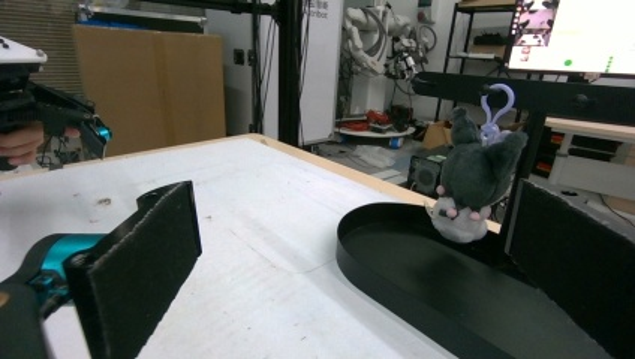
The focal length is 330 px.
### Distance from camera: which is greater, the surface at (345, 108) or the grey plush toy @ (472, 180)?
The surface at (345, 108) is the farther one.

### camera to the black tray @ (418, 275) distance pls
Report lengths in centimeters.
33.0 centimeters or so.

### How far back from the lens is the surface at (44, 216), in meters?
Looks like 0.404 meters.

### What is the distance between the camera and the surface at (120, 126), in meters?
I'd say 1.803 meters.

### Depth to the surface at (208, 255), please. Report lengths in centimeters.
34.6 centimeters from the camera.

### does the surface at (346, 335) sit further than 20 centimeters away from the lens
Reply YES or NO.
YES

